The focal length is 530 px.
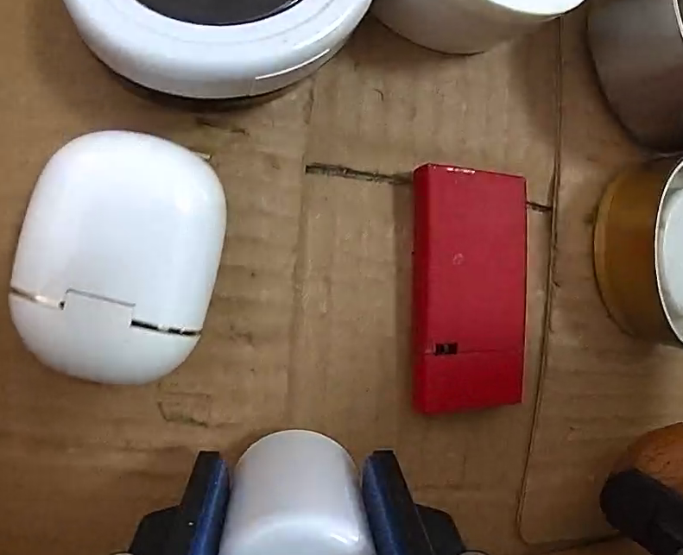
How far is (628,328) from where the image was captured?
16.0cm

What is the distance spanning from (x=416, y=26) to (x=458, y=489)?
0.446 feet

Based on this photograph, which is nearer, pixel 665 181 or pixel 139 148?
pixel 139 148

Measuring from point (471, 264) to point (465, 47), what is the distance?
62mm

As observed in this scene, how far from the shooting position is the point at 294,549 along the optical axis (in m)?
0.082

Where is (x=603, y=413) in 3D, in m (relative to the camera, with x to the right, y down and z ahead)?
(0.094, 0.046, 0.167)

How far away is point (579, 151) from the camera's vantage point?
0.159 meters

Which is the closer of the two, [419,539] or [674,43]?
[419,539]

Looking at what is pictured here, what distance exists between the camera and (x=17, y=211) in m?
0.115

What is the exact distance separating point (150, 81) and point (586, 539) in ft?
0.672

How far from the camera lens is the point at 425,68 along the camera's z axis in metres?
0.144

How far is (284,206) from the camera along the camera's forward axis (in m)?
0.134

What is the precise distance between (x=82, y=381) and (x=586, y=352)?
0.154m

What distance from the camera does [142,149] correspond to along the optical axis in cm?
10.5

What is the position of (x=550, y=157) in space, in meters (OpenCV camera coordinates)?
(0.066, -0.039, 0.156)

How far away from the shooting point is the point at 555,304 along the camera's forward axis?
0.159 m

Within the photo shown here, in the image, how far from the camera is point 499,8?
0.369 feet

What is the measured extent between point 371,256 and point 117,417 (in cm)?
7.9

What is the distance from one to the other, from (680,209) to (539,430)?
0.279ft

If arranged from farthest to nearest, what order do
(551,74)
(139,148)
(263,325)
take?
(551,74)
(263,325)
(139,148)

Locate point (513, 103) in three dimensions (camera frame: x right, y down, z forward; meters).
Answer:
(0.053, -0.054, 0.152)

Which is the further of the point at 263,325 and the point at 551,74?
the point at 551,74

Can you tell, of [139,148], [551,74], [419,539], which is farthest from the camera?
[551,74]
